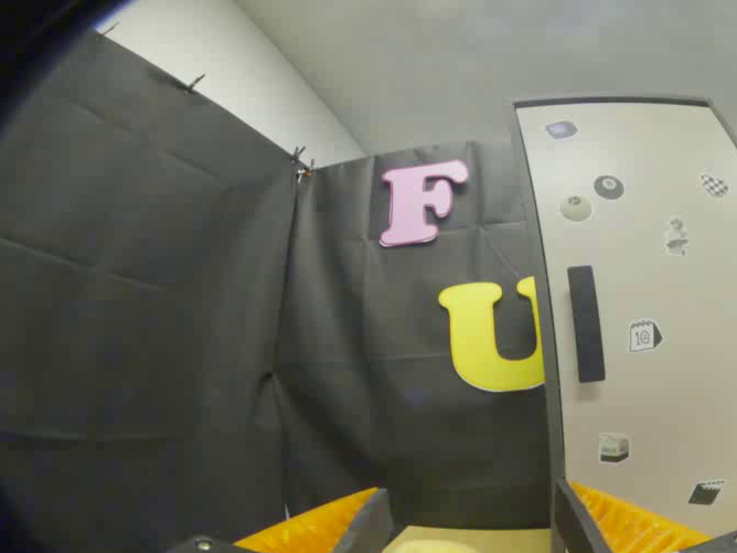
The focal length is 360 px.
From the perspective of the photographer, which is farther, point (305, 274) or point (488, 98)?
point (488, 98)

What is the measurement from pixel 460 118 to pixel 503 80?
467 millimetres

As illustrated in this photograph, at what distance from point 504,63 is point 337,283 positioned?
1.766m

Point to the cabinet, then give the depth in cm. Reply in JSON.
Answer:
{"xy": [669, 331], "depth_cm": 28.6}

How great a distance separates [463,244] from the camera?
2.890 feet

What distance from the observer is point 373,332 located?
0.859 m

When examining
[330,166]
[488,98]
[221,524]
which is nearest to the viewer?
[221,524]

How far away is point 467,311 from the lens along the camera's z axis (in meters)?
0.780

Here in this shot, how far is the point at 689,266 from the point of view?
0.292 metres

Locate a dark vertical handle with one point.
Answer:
(585, 323)

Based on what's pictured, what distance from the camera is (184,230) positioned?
786 millimetres

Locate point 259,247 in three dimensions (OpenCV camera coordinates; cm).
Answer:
(-31.8, -9.7, 98.6)

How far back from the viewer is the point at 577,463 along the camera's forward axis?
0.296m

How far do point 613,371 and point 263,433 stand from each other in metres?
0.799

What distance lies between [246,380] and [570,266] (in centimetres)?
77.5

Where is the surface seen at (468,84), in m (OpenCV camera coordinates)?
(0.502, -1.373, 1.838)

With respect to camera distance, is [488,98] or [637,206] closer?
[637,206]

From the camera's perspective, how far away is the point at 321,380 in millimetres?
856

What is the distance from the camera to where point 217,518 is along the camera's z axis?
578 millimetres
